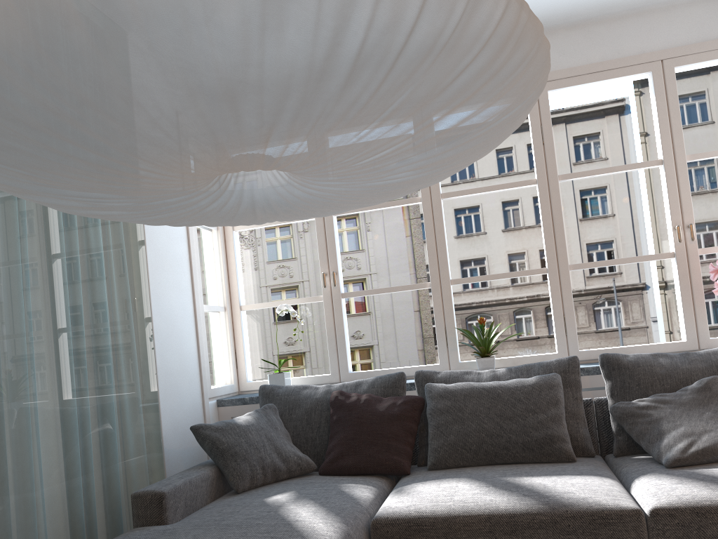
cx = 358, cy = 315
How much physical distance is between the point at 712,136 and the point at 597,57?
169 ft

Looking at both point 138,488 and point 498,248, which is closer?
point 138,488

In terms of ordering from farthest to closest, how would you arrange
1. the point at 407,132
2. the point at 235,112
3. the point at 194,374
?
the point at 194,374, the point at 407,132, the point at 235,112

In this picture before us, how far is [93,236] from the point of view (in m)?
2.77

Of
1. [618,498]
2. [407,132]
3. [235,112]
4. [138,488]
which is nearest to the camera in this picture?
[235,112]

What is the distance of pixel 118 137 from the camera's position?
1135 mm

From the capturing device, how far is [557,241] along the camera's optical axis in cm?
362

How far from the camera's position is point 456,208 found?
5933cm

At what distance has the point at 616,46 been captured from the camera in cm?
357

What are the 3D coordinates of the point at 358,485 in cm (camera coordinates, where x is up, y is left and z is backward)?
(-74, 0, -273)

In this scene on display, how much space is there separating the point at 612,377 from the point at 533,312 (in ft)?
181

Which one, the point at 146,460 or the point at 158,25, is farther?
the point at 146,460

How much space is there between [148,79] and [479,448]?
2252mm

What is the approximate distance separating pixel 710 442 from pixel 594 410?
65cm

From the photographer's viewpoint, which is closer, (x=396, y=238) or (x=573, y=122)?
(x=573, y=122)

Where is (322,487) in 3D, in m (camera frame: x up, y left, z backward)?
(-0.75, 0.16, -2.72)

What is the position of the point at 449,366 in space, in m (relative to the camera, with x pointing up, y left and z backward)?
(-0.31, -0.55, -3.75)

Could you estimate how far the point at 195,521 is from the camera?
2.37 metres

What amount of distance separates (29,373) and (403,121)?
1802 mm

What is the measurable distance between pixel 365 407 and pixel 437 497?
768mm

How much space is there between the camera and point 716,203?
46.7 meters

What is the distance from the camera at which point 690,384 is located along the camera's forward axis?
280 centimetres

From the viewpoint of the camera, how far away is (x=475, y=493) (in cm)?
239
